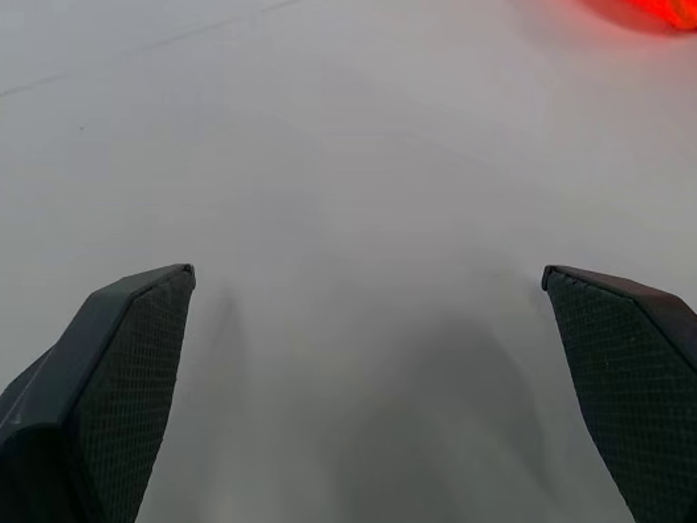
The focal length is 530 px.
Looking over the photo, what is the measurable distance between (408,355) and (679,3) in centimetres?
14.9

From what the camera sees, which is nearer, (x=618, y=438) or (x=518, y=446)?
(x=618, y=438)

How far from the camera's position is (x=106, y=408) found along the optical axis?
0.064m

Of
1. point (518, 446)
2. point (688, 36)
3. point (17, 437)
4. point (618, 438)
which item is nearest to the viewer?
point (17, 437)

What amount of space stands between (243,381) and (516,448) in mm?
53

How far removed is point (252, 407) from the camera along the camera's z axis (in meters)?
0.101

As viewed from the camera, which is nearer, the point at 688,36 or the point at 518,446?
the point at 518,446

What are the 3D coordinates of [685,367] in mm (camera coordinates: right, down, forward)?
(41, 13, 66)

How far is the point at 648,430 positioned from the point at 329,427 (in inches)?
2.09

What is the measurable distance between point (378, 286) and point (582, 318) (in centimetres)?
4.2

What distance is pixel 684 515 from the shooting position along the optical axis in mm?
66

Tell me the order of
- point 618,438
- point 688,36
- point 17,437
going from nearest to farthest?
1. point 17,437
2. point 618,438
3. point 688,36

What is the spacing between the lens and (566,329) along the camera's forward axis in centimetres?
9.6

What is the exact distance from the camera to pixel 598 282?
85 mm

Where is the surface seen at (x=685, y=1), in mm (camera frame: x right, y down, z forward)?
(107, -83, 167)

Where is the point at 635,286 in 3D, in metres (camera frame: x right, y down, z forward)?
(0.043, 0.004, 0.080)

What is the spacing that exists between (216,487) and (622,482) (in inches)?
2.61

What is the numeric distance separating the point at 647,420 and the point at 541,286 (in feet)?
0.130

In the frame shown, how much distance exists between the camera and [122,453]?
0.068 m

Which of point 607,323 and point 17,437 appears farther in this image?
point 607,323

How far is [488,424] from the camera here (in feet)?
0.329

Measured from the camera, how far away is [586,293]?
8.8 centimetres

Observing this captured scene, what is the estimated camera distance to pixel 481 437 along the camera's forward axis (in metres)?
0.100
